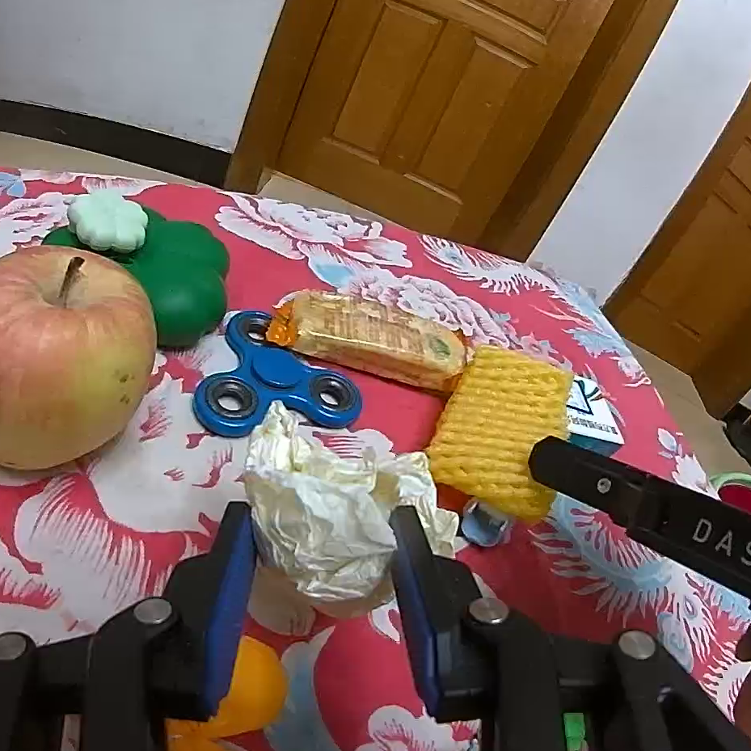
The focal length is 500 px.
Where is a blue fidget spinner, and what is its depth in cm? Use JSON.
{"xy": [278, 386], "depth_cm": 20.3}
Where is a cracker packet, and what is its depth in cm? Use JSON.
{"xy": [375, 337], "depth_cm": 22.8}
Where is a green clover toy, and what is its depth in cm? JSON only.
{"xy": [181, 276], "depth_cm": 20.3}
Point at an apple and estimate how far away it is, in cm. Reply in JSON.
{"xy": [48, 357], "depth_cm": 11.4}
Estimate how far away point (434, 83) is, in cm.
136.2
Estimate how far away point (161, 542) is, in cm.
15.0
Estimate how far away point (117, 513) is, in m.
0.15
